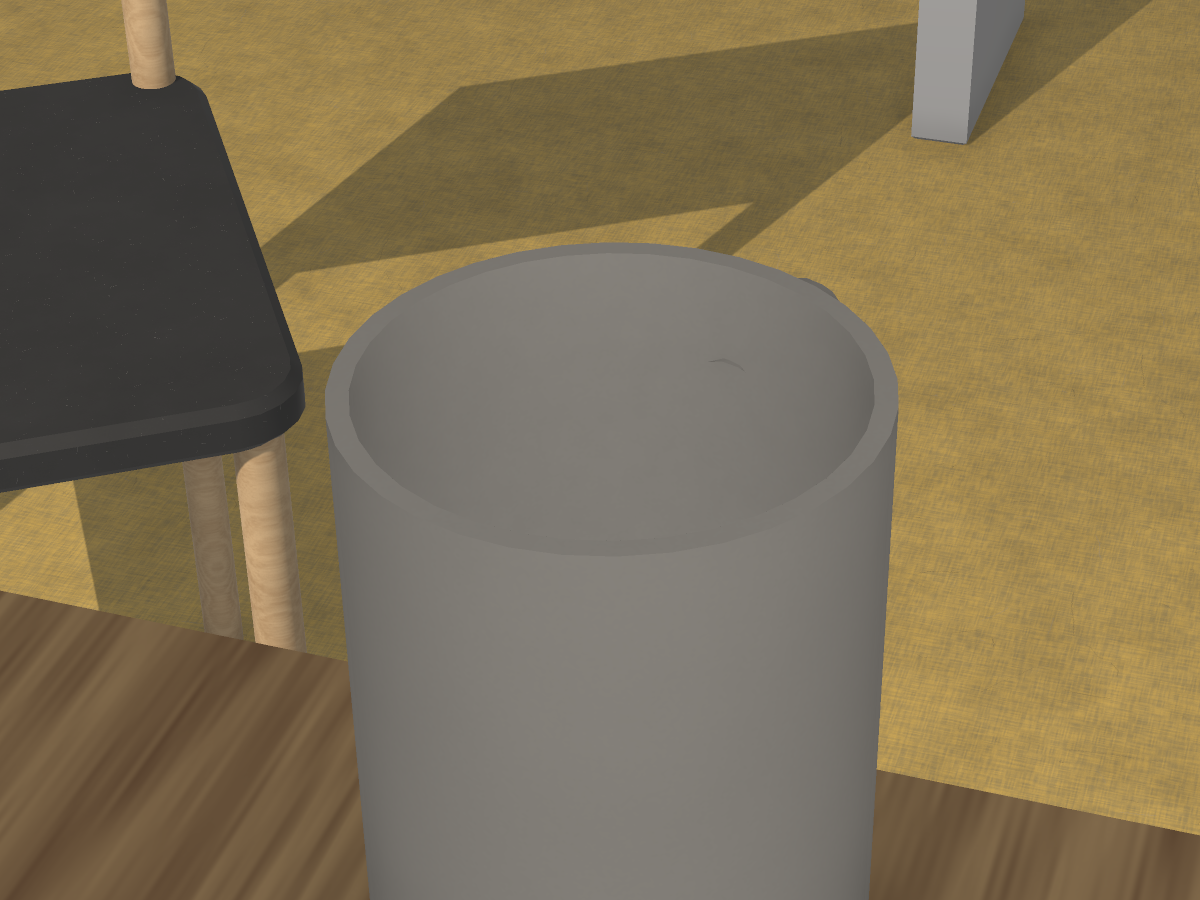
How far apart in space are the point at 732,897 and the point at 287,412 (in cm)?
103.2

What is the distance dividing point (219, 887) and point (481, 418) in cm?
8.8

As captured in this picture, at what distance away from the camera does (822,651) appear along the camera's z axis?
313 millimetres

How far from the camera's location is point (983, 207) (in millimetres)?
2421

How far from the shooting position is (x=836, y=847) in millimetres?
337

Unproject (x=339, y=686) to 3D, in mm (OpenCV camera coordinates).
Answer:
(-44, 40, 427)

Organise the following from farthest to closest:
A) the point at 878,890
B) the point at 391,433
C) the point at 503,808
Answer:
the point at 878,890, the point at 391,433, the point at 503,808

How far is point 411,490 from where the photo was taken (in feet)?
1.155

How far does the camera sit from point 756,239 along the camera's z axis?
2.378 meters

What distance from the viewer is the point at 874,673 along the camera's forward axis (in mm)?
331

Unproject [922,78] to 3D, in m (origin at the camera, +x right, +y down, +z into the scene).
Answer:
(0.316, -0.364, 2.497)

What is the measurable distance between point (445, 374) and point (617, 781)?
68 mm

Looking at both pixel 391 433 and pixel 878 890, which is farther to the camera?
pixel 878 890

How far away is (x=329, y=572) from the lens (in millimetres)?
1963

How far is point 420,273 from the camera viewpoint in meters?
2.336

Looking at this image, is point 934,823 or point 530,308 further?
point 934,823

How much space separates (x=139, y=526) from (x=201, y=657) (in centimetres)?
161.1

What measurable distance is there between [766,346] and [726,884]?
7.4 cm

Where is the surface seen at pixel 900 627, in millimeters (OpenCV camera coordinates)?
(224, 132, 1896)

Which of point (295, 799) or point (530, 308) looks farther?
point (295, 799)

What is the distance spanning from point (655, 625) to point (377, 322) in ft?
0.208

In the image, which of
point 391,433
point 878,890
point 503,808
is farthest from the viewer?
point 878,890

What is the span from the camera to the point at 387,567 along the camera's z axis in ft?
1.010
